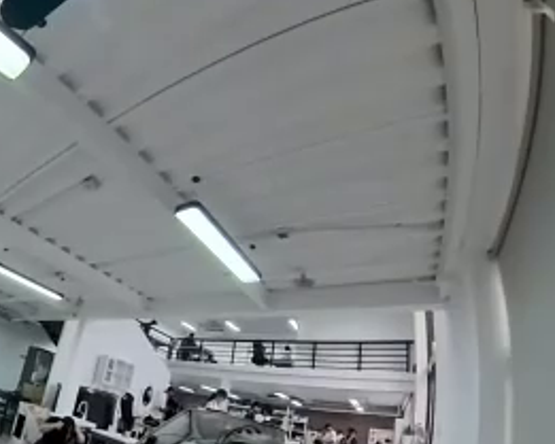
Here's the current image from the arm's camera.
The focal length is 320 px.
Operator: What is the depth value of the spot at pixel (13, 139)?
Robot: 74.2 in.
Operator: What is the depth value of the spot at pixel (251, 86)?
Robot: 71.7 in.
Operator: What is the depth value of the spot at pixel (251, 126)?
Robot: 80.9 in.
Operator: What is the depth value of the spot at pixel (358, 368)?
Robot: 245.5 in.
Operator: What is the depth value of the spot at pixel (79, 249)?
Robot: 132.2 in.
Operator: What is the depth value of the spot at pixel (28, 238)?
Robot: 118.2 in.
